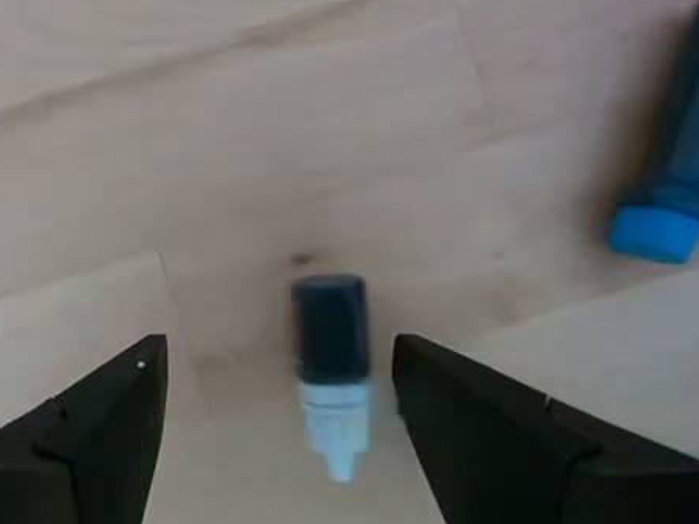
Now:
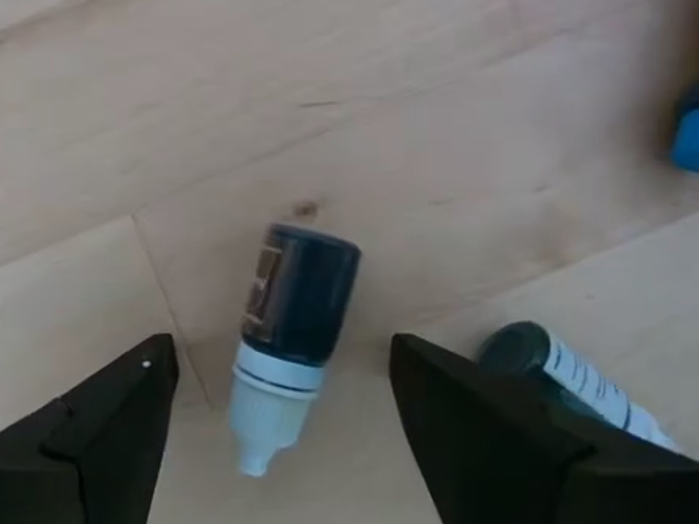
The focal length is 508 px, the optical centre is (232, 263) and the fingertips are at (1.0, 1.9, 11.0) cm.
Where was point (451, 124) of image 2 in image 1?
[427, 197]
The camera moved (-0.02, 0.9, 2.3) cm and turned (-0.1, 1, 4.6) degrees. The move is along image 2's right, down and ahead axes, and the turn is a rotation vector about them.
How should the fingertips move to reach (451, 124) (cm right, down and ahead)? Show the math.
Match in image 1: (427, 197)
Lens distortion: small
With the camera's turn undone = (427, 197) rotated by (0.1, -1, -4.6) degrees = (411, 182)
Parallax in y = 182 - 124 = 58 px
Pixels from centre = 182 - 263 = -81 px
Depth = (focal length × move down - pixels from centre × move ahead) / parallax = (508 × 0.9 - (-81) × 2.3) / 58 = (457.2 - (-186.3)) / 58 = 643.5 / 58 = 11.1 cm
Right of the camera = (x - centre x) × depth / focal length = (451 - 232) × 11.1 / 508 = 4.8 cm
Down from the camera = (y - centre y) × depth / focal length = (124 - 263) × 11.1 / 508 = -3.0 cm
Offset = (right, down, depth) - fingertips = (4.8, -3.0, 11.1) - (1.0, 1.9, 11.0) = (3.8, -4.9, 0.1) cm
Would the fingertips close on that exact spot? no
